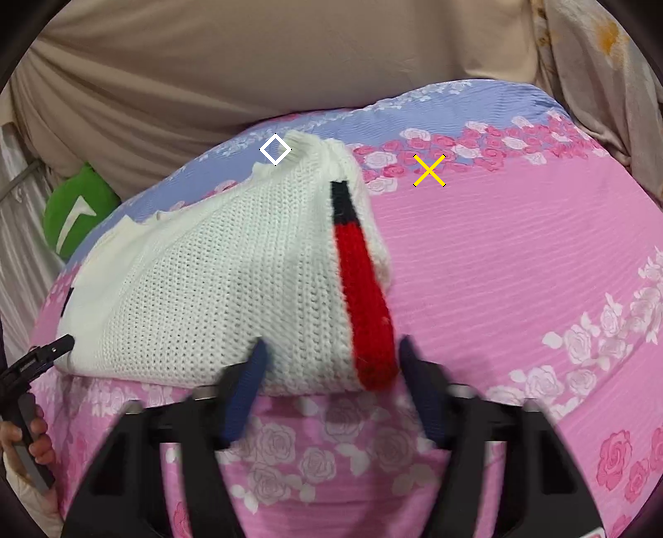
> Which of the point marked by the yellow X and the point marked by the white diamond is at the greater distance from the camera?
The point marked by the white diamond, by depth.
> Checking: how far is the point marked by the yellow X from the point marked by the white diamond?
It's about 0.252 m.
